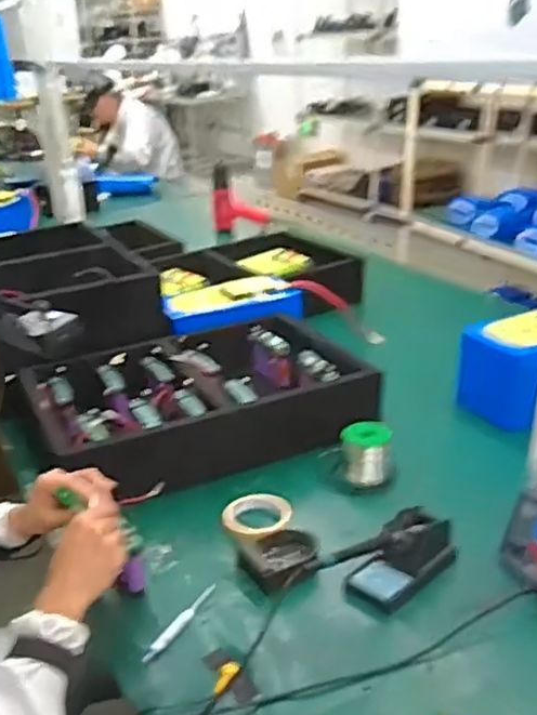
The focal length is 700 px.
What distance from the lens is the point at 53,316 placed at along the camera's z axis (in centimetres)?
72.3

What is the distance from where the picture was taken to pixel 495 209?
251.3cm

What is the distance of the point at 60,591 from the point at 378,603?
0.368 m

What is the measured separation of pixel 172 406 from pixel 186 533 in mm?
228

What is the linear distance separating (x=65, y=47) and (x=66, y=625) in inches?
75.64

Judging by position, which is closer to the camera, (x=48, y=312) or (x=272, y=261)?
(x=48, y=312)

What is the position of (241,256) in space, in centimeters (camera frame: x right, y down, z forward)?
(-7.2, -25.2, 181.6)

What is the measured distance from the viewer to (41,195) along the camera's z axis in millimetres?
2632

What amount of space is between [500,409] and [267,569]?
1.865 feet

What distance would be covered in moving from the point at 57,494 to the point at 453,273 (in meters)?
1.916

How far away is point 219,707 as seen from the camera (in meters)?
0.667

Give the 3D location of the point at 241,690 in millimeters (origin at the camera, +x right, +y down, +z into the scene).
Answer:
(-27, 347, 691)

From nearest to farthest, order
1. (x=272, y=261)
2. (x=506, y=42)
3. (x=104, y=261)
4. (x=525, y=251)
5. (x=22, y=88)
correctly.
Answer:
(x=506, y=42)
(x=104, y=261)
(x=272, y=261)
(x=525, y=251)
(x=22, y=88)

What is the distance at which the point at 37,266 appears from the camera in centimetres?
144.6

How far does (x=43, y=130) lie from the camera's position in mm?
2372

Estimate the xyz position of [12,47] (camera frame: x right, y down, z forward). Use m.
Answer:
(-0.887, -1.060, 2.463)

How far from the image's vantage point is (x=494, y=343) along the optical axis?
117.4 cm

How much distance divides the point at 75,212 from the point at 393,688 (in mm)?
2134

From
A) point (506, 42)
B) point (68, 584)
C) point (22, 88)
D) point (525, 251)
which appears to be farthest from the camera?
point (22, 88)

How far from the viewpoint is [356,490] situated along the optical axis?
1074 millimetres

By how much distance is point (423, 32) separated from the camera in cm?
93.1

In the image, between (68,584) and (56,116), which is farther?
(56,116)

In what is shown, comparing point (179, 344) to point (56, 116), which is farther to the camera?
point (56, 116)
